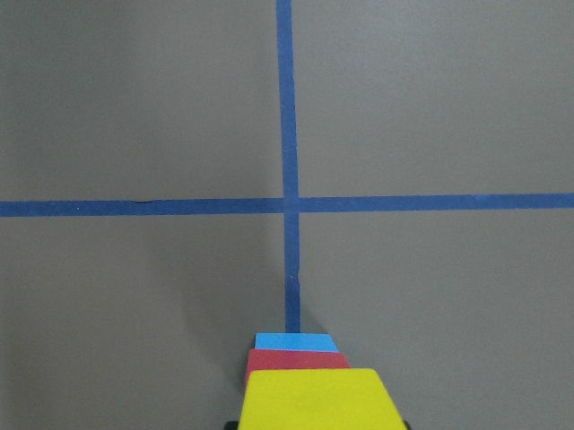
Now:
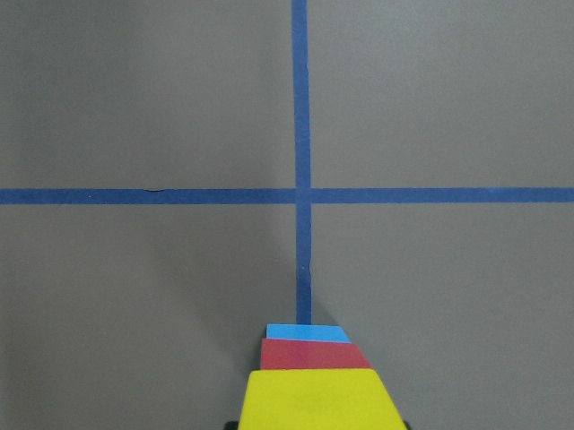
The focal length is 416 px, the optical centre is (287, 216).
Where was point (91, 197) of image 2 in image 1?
[79, 209]
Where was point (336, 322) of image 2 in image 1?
[325, 330]
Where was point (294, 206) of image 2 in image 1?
[282, 215]
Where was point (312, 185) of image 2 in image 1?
[299, 195]
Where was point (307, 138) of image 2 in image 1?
[293, 147]
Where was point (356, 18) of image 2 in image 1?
[341, 28]
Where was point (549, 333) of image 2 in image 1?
[537, 339]
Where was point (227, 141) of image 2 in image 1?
[214, 151]
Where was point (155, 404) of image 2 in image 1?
[146, 413]
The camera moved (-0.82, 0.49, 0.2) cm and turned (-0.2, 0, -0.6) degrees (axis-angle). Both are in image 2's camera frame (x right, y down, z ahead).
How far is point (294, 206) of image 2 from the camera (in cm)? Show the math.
Match in image 1: (282, 215)
Lens distortion: small
Corrected for the turn = (282, 215) rotated by (0.2, 0, 0.6) degrees = (282, 213)
Shift in x = 282 - 294 = -12 px
Pixels from centre = 282 - 287 = -5 px
Depth = (focal length * move right - pixels from centre * move ahead) / shift = (416 * (-0.82) - (-5) * 0.2) / (-12) = (-341.12 - (-1)) / (-12) = -340.12 / (-12) = 28.3 cm
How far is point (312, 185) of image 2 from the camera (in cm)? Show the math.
Match in image 1: (299, 195)
Lens distortion: small
Corrected for the turn = (299, 195) rotated by (0.2, 0, 0.6) degrees = (299, 194)
Shift in x = 299 - 312 = -13 px
Pixels from centre = 299 - 287 = 12 px
Depth = (focal length * move right - pixels from centre * move ahead) / shift = (416 * (-0.82) - 12 * 0.2) / (-13) = (-341.12 - 2.4) / (-13) = -343.52 / (-13) = 26.4 cm
